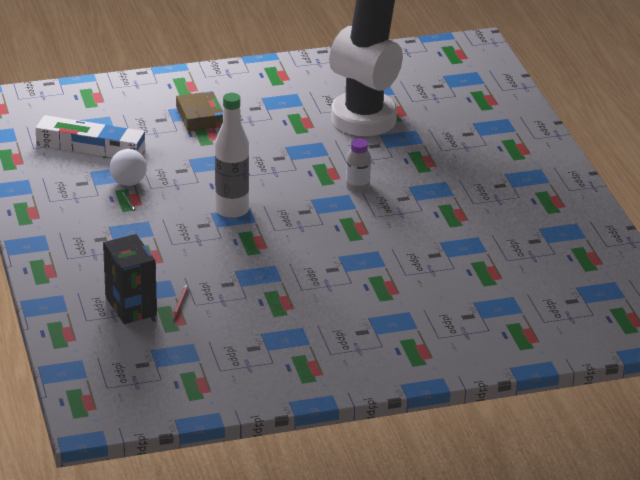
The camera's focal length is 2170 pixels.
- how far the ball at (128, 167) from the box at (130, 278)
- 0.40 m
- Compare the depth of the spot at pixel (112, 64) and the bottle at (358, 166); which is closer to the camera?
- The bottle at (358, 166)
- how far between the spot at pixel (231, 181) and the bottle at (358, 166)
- 0.24 m
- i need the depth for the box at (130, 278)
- 3.54 m
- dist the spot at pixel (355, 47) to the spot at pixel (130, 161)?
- 0.48 m
